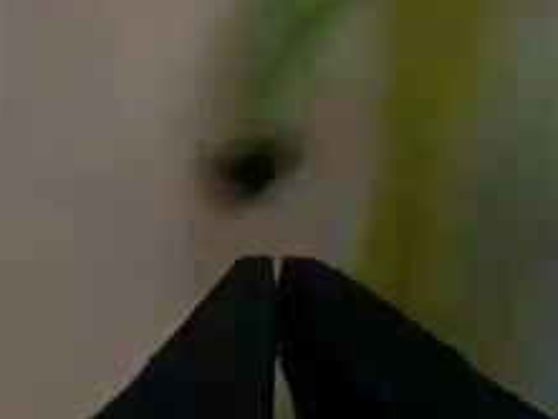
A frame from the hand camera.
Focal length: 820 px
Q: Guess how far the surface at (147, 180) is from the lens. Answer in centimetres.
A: Roughly 18 centimetres.
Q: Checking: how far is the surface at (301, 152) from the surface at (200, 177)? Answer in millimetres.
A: Roughly 23 millimetres.
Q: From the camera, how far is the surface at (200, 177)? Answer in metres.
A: Roughly 0.18 metres.
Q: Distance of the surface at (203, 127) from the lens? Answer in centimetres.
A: Roughly 19 centimetres.
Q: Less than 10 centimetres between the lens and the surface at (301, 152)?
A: No.
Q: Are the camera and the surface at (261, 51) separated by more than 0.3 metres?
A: No.
